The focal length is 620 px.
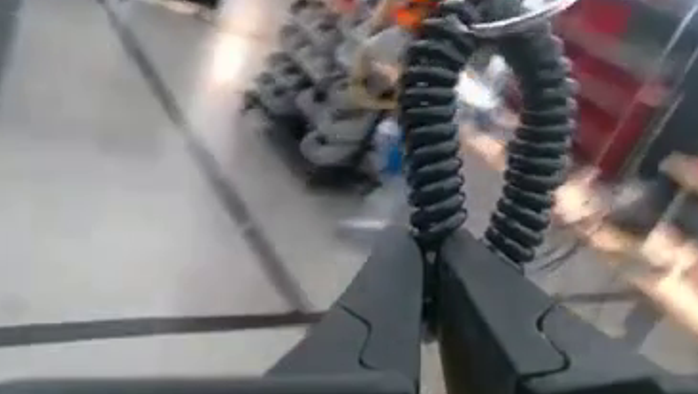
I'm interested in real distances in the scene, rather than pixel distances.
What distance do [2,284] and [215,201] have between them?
1070 mm

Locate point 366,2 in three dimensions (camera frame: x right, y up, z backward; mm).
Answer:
(86, 965, -3012)

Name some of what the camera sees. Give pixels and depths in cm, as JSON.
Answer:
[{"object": "black spring keychain", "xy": [492, 117], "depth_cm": 274.4}]

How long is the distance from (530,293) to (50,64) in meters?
3.614

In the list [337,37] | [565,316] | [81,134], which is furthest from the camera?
[337,37]

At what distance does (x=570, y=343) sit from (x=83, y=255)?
7.408ft

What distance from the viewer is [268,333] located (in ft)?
7.231

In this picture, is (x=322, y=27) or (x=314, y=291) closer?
(x=314, y=291)

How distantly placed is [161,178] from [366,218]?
1109 millimetres

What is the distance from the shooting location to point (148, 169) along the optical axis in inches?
110.38

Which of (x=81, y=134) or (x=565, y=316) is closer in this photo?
(x=565, y=316)

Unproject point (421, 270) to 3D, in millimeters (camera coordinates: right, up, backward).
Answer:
(10, -10, -88)

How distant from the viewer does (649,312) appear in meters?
2.187

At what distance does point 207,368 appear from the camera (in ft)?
6.342

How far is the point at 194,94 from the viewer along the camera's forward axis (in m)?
3.777

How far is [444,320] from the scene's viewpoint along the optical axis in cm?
9.2

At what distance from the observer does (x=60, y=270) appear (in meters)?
2.010

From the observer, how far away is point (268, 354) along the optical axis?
2105 millimetres
